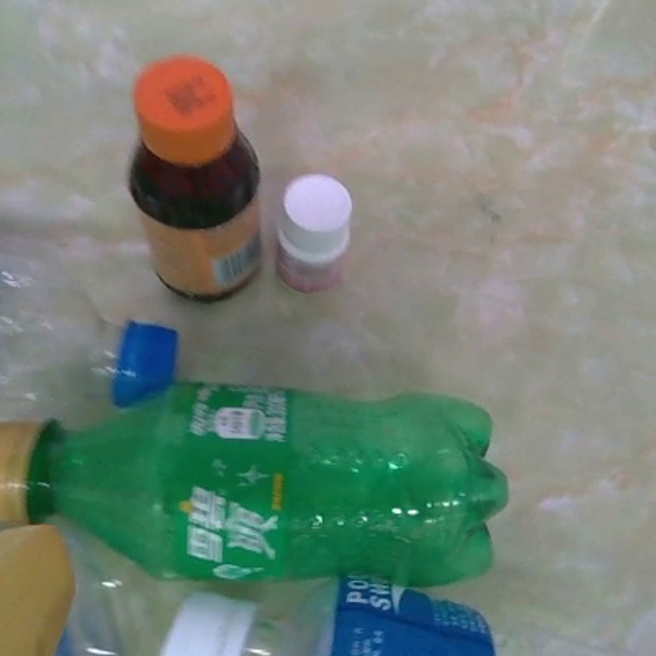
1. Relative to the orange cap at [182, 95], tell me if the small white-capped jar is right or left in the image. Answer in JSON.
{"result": "right"}
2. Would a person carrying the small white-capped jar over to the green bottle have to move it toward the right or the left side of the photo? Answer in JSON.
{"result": "left"}
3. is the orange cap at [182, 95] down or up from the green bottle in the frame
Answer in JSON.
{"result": "up"}
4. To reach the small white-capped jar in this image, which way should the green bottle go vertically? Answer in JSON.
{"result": "up"}
